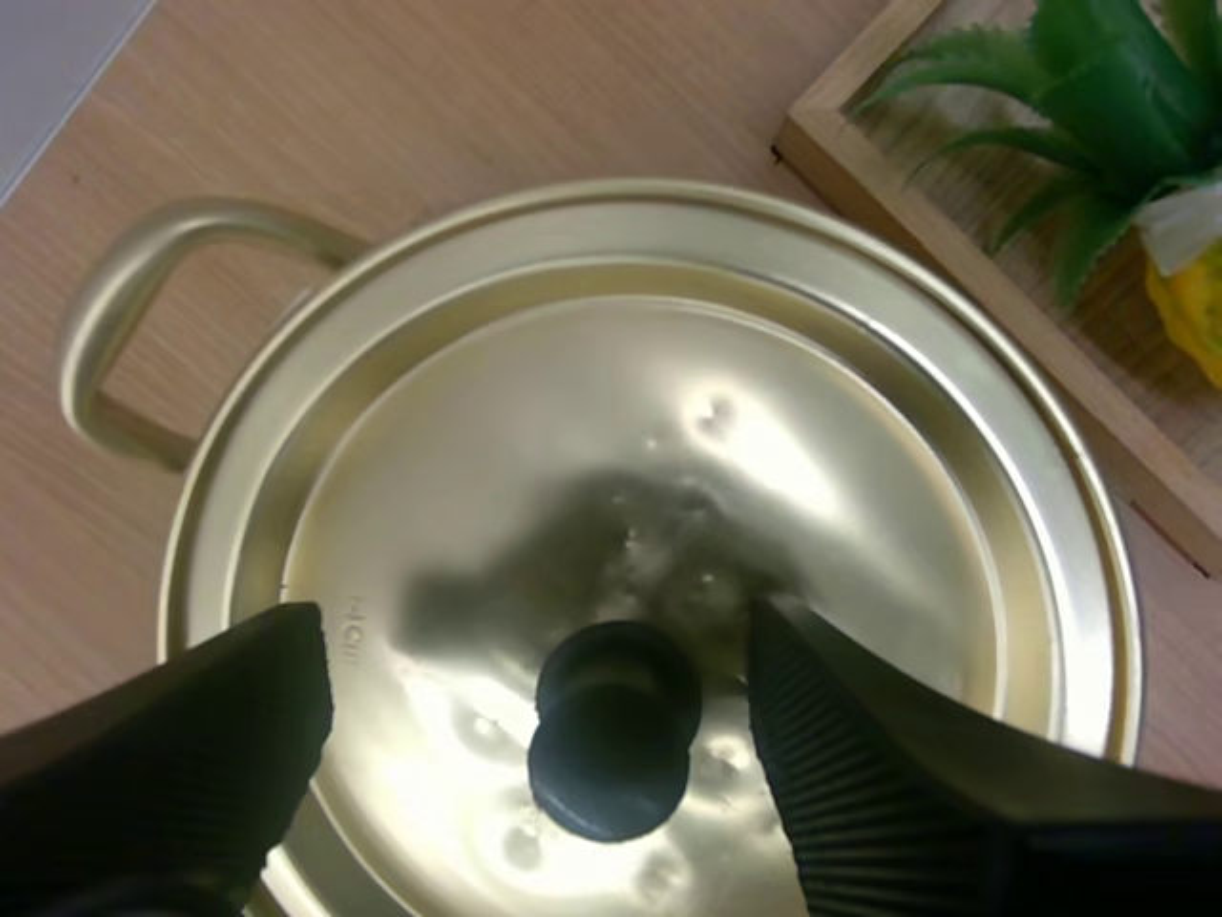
- Let's figure out how wide the small black round knob is. Give it in cm.
- approx. 2.2 centimetres
- The length of the small black round knob is what? Give it in cm.
- approx. 3.5 centimetres
- What's the depth to the small black round knob? Give it in cm.
- approx. 10.3 centimetres
- How far away from the viewer does the looped side handle sit? Give it in cm.
- approx. 11.2 centimetres
